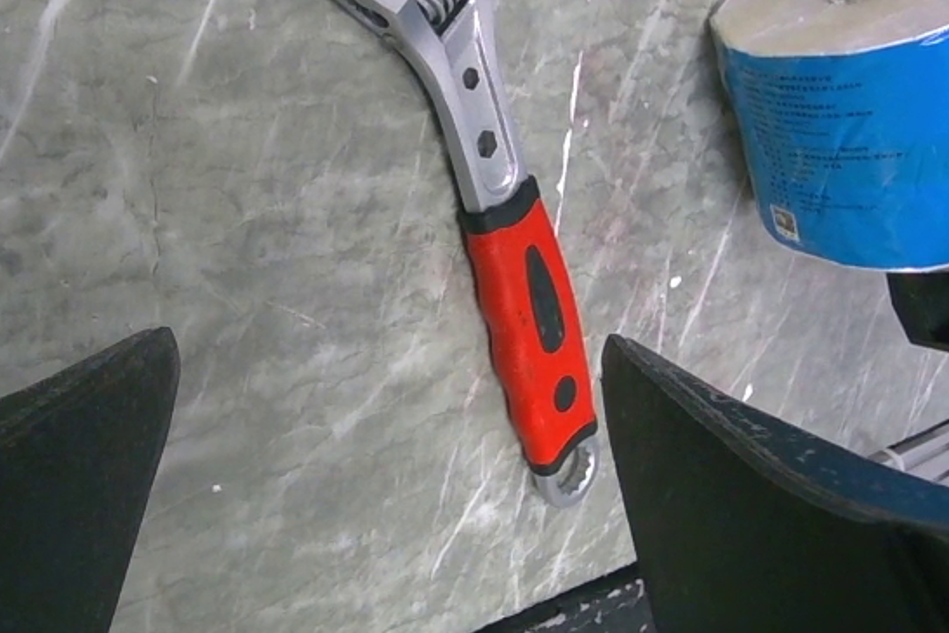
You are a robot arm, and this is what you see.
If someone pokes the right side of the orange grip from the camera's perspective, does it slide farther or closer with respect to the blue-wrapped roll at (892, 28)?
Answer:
Farther
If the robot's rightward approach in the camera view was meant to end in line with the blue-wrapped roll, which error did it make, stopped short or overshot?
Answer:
Stopped short
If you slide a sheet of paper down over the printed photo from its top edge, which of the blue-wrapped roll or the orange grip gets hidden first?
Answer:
The blue-wrapped roll
